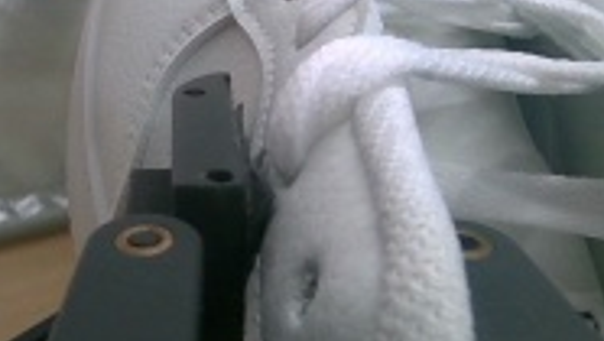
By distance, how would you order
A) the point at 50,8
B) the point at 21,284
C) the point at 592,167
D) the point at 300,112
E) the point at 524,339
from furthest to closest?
the point at 50,8, the point at 21,284, the point at 592,167, the point at 300,112, the point at 524,339

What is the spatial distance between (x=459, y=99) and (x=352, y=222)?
42 millimetres

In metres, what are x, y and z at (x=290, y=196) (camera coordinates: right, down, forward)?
(-0.002, 0.003, 0.087)

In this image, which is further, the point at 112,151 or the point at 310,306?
the point at 112,151

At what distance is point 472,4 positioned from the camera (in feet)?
0.416

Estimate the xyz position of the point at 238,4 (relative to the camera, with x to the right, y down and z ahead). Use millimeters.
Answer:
(-12, -30, 128)

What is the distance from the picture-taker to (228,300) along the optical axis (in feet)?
0.283

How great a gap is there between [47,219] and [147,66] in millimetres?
240

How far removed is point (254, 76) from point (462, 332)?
0.063 meters

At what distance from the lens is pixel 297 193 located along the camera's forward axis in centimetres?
8.6

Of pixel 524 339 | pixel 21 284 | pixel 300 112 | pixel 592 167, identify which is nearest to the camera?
pixel 524 339

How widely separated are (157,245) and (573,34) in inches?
3.43

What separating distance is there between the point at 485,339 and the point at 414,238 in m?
0.012

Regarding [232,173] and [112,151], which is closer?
[232,173]

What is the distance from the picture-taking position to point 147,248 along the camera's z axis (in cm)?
7.7

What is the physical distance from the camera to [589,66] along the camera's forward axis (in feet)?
0.343

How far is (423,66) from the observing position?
0.096 m

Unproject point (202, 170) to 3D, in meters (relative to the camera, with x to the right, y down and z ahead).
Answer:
(-0.012, 0.000, 0.085)

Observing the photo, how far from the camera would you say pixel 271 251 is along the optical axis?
85mm

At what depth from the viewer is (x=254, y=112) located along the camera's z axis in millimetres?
109

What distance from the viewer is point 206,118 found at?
0.096 metres

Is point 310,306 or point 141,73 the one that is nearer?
point 310,306
